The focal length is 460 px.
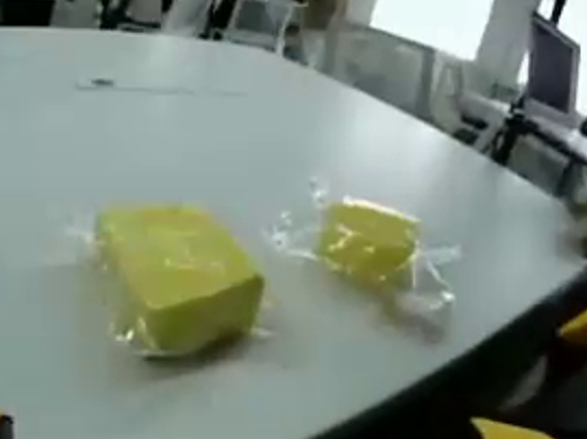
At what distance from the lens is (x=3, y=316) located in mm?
209

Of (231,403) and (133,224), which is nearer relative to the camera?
(231,403)

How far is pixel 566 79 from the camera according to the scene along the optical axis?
0.991 m

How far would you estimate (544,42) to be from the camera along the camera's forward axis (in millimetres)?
894

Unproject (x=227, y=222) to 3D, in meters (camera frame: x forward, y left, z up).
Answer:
(0.369, 0.053, -0.003)

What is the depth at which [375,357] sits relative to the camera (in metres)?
0.274

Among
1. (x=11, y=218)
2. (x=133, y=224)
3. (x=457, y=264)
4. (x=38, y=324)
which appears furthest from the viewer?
(x=457, y=264)

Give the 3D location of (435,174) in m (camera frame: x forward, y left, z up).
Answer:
(0.663, -0.214, 0.065)

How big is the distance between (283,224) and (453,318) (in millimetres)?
161

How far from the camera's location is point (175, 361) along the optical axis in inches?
8.90

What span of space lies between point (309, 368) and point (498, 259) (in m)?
0.300

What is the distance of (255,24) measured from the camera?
127.84 inches

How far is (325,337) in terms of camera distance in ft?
0.915

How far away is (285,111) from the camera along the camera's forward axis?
73.8 centimetres

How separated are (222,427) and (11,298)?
0.453ft

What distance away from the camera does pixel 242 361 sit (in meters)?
0.242

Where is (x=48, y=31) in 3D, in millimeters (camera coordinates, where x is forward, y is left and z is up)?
(932, 581, 458)

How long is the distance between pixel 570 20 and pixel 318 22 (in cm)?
269.0

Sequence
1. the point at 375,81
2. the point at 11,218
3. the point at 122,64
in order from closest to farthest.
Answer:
the point at 11,218 < the point at 122,64 < the point at 375,81

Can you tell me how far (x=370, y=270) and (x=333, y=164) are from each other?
264 millimetres

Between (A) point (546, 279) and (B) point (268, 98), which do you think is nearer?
(A) point (546, 279)

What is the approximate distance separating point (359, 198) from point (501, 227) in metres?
0.208

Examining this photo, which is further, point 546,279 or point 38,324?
point 546,279
